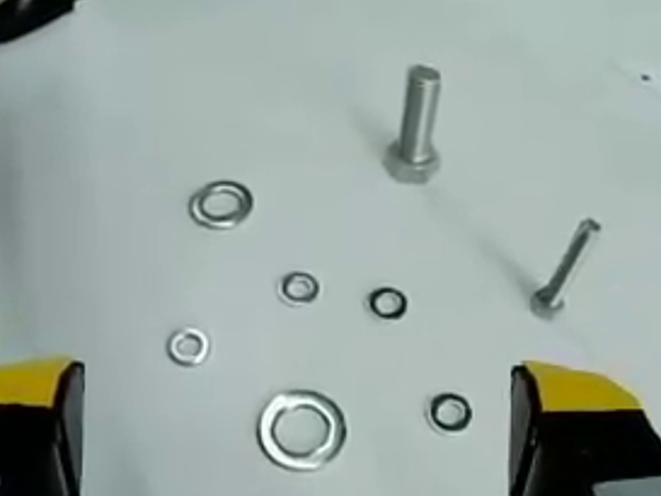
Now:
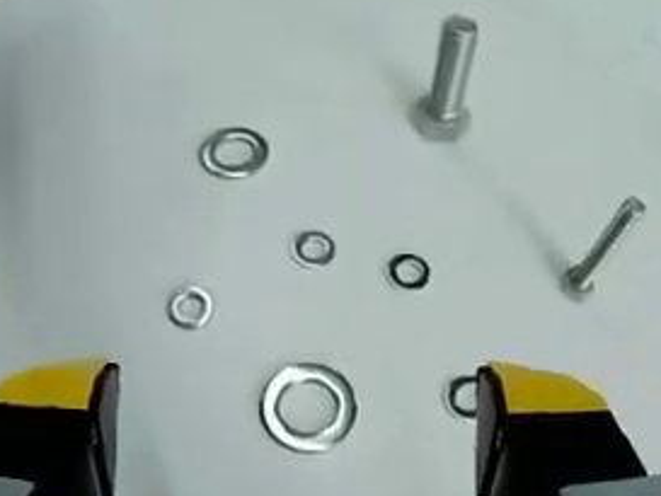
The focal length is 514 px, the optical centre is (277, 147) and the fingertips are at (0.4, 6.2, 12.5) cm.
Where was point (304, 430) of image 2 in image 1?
[298, 451]
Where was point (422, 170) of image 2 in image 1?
[396, 210]
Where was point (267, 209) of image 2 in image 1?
[254, 254]
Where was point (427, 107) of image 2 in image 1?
[398, 151]
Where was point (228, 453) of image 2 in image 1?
[227, 476]
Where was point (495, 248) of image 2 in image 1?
[467, 276]
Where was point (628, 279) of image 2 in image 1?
[594, 297]
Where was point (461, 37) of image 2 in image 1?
[425, 84]
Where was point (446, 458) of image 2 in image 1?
[436, 470]
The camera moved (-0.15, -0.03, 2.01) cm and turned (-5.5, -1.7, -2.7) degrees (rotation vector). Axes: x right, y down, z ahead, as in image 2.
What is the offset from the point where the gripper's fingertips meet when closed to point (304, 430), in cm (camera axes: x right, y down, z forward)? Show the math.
Same point in image 1: (298, 451)
Lens distortion: too large to triangulate
Estimated depth ~ 16.4 cm
Right of the camera ~ 0.9 cm
Down from the camera ~ 10.2 cm
Offset = (right, down, depth) - fingertips = (0.9, 10.2, 16.4) - (0.4, 6.2, 12.5) = (0.5, 4.0, 3.9) cm
If I closed now, would that point be between the fingertips? no
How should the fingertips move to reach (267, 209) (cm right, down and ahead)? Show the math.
Same point in image 1: (254, 254)
Lens distortion: small
With the camera's turn undone = (254, 254) rotated by (5.5, 1.7, 2.7) degrees = (266, 202)
Shift in y = 202 - 209 = -7 px, too small to triangulate
Estimated depth ~ 23.8 cm
Right of the camera = (x - centre x) * depth / focal length = (267 - 277) * 23.8 / 514 = -0.5 cm
Down from the camera = (y - centre y) * depth / focal length = (209 - 147) * 23.8 / 514 = 2.9 cm
Offset = (right, down, depth) - fingertips = (-0.5, 2.9, 23.8) - (0.4, 6.2, 12.5) = (-0.9, -3.3, 11.3) cm
If I closed now, would that point be between the fingertips? no
